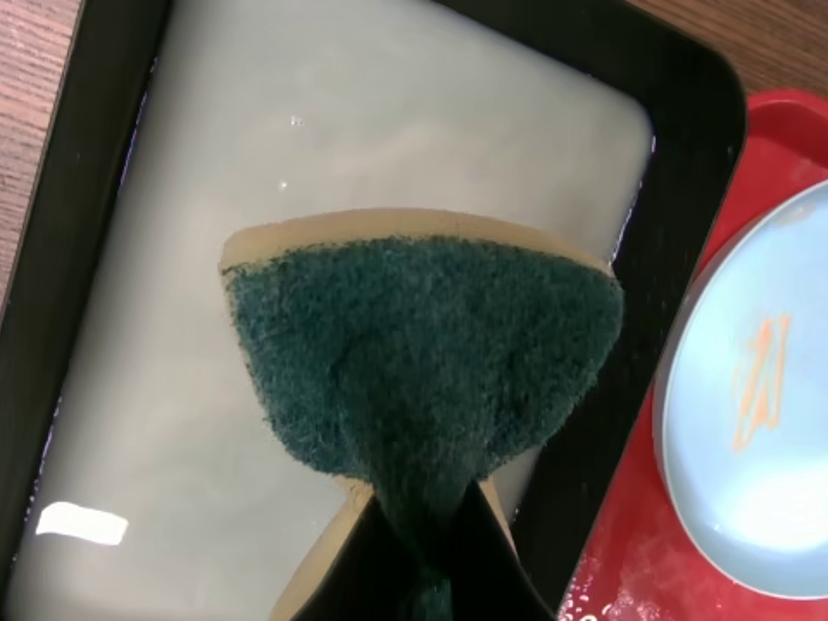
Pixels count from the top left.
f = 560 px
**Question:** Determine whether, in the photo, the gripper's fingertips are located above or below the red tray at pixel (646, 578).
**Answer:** In the photo, the gripper's fingertips are above the red tray at pixel (646, 578).

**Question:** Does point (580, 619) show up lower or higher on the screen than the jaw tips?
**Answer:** In the picture, point (580, 619) appears lower than the jaw tips.

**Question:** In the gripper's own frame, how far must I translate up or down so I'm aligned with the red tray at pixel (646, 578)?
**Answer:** Move 5.7 inches down.

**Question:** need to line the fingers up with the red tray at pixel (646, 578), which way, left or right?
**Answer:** The red tray at pixel (646, 578)? right.

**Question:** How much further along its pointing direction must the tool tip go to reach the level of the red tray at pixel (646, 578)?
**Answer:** 4.0 inches or so.

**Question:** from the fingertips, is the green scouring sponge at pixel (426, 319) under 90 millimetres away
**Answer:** Yes.

